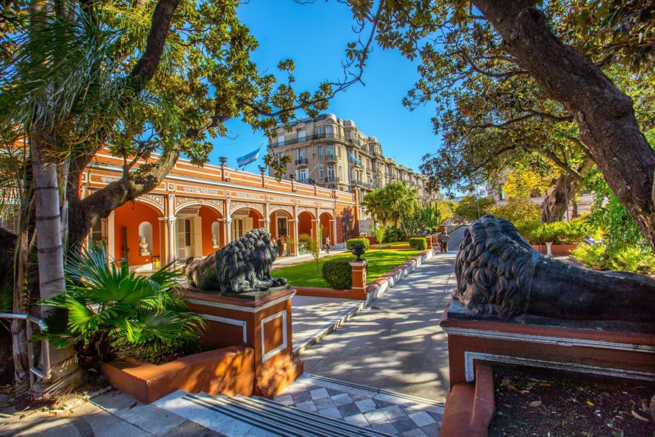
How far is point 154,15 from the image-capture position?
11.7 ft

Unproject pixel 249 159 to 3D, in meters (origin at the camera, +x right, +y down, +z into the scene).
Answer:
(-5.98, -4.53, 22.80)

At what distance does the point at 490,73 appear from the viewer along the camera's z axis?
5230mm

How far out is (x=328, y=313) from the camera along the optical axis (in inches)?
256

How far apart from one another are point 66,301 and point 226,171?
14602 millimetres

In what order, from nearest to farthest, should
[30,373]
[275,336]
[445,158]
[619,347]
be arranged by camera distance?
[619,347]
[30,373]
[275,336]
[445,158]

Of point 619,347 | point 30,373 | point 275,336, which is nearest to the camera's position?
point 619,347

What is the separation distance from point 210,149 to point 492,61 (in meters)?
6.30

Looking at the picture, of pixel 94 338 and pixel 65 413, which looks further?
pixel 94 338

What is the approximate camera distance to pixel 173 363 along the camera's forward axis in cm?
269

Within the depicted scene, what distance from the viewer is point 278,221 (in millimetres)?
23109

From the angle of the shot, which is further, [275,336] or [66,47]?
[275,336]

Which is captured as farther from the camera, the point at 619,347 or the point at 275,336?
the point at 275,336

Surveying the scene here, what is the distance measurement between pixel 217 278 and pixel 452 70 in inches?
256

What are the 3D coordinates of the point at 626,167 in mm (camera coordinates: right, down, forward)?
(2226, -381, 2205)

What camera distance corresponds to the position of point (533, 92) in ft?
21.2

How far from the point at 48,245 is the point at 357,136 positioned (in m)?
40.2

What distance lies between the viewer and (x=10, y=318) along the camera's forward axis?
8.43 feet

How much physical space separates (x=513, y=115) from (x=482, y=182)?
283 cm

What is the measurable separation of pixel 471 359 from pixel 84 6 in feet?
15.1

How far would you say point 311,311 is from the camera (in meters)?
6.70

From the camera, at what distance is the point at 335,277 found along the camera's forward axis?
8141mm

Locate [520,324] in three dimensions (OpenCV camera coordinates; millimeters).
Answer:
(1506, 826, 2305)
